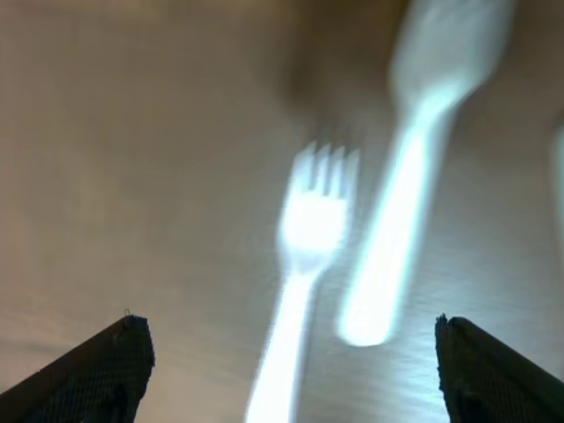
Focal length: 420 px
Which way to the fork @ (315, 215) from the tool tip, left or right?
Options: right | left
right
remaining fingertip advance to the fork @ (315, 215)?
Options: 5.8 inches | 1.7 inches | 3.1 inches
3.1 inches
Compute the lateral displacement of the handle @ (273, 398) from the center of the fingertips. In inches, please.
Left by 0.3 inches.
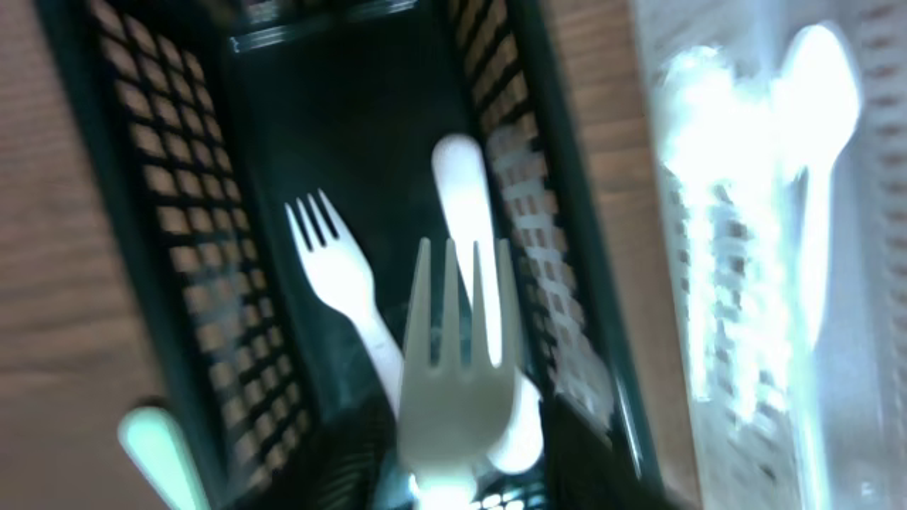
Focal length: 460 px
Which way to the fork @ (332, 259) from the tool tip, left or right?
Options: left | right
left
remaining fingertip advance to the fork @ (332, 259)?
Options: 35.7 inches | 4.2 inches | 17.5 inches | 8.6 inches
4.2 inches
